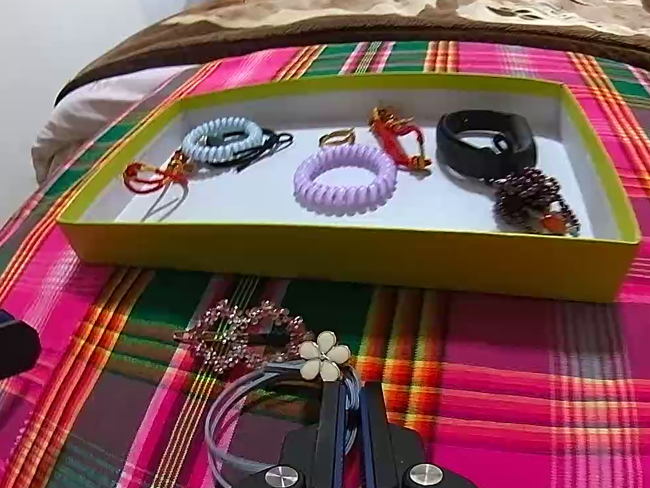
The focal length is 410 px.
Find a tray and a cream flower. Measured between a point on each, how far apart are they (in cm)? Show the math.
Tray: at (437, 233), depth: about 13.4 cm
Cream flower: at (322, 354), depth: about 12.9 cm
Gap in the image plane: about 5.4 cm
Depth gap = 13.4 - 12.9 = 0.5 cm
Total distance = sqrt(gap in the image plane^2 + depth gap^2) = sqrt(5.4^2 + 0.5^2) = 5.4 cm
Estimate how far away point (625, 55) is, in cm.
37.9
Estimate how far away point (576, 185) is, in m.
0.190
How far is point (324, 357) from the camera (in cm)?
12.9
